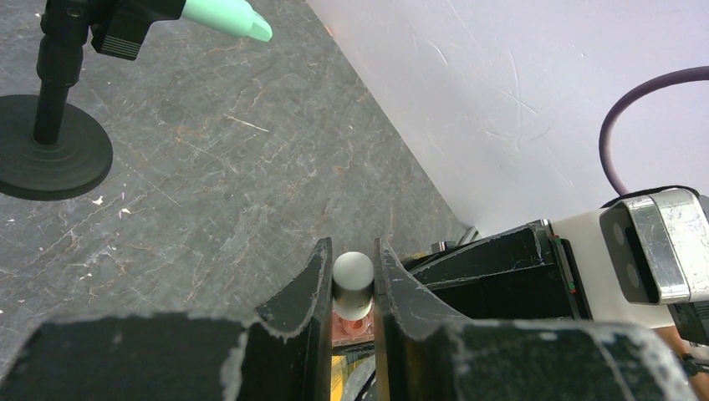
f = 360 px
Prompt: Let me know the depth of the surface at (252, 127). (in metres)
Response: 0.540

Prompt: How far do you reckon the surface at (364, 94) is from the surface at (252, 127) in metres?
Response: 0.339

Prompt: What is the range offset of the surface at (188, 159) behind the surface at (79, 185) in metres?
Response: 0.104

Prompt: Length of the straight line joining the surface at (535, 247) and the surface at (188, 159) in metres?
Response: 0.408

